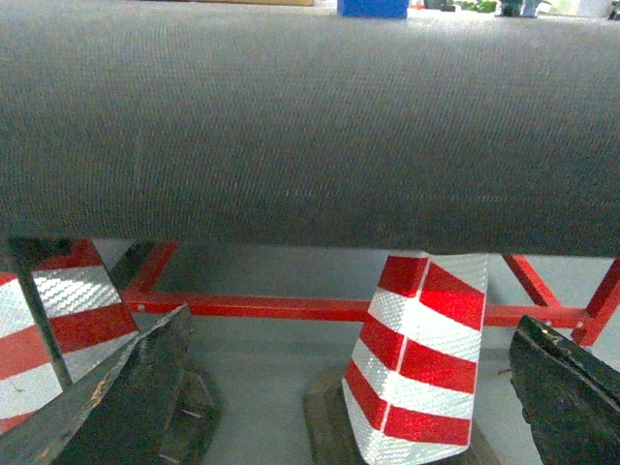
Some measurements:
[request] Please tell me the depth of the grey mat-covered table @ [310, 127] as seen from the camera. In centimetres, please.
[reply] 12.5
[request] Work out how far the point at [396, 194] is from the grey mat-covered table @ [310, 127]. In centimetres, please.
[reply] 3.6
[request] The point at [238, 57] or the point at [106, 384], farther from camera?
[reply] point at [238, 57]
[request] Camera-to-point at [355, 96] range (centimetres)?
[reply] 12.7
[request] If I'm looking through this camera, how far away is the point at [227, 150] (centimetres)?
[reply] 12.6
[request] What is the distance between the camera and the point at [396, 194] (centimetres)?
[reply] 13.3
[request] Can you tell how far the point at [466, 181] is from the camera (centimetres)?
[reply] 13.3
